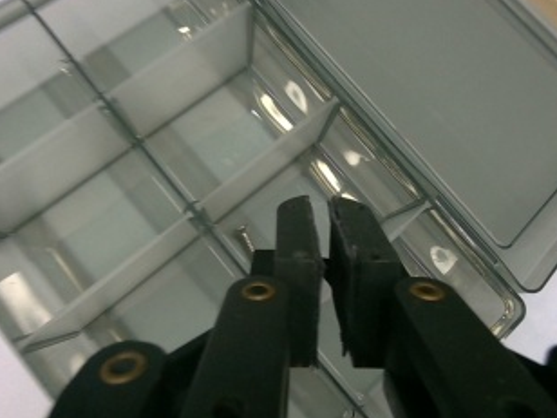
Between the spot at column 257, row 234 and the tiny screw located at column 245, row 234, what's the distance?
5 millimetres
How far away does the box located at column 129, row 171 sit from the point where this was shot?
a) 166 millimetres
b) 351 millimetres
a) 166 millimetres
What's the range from the camera to the tiny screw located at column 245, row 234?
a) 95 millimetres
b) 166 millimetres
c) 31 millimetres
d) 55 millimetres
b) 166 millimetres
Are the camera and the spot at column 163, row 199 less than 380 millimetres apart?
a) Yes
b) No
a) Yes
Camera distance of the spot at column 78, row 212?
a) 112 millimetres
b) 78 millimetres
c) 162 millimetres
c) 162 millimetres
Tell me the distance from the camera to the spot at column 331, row 46.
a) 175 millimetres
b) 364 millimetres
a) 175 millimetres
The spot at column 418, row 37 is how far from the camera?
a) 184 millimetres
b) 277 millimetres
c) 122 millimetres
d) 81 millimetres
a) 184 millimetres
What depth does the camera see the spot at column 257, row 234 at?
a) 314 millimetres
b) 166 millimetres
c) 1125 millimetres
d) 595 millimetres
b) 166 millimetres
